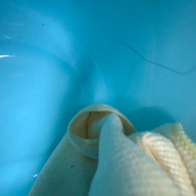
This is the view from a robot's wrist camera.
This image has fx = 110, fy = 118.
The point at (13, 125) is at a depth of 11.4 cm.
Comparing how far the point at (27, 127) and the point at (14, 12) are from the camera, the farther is the point at (27, 127).
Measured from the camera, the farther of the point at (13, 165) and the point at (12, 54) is the point at (13, 165).
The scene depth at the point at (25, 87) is 10.6 cm.
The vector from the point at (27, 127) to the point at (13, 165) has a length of 4.3 cm.
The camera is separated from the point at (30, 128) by 11.9 cm.
